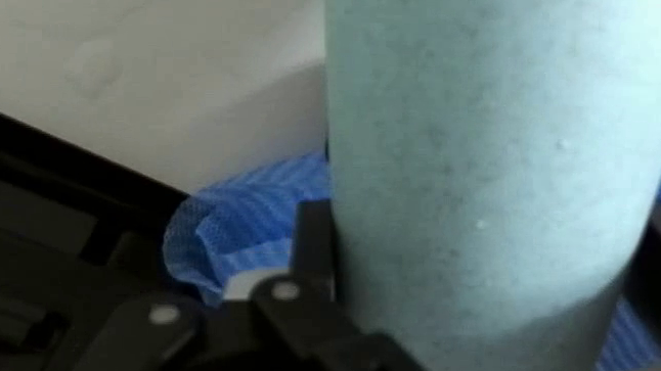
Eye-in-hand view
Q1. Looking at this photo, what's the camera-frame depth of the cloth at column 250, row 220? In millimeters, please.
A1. Somewhere near 235 mm.

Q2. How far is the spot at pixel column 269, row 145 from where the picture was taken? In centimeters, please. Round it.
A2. 25 cm, roughly.

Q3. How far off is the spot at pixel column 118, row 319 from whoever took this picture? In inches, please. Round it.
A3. The depth is 5 in.

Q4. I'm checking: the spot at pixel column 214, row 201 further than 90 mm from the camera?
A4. yes

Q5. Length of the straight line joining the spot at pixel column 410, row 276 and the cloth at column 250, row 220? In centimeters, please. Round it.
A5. Best guess: 11 cm.

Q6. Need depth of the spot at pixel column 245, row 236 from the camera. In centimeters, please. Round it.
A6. I'd estimate 24 cm.

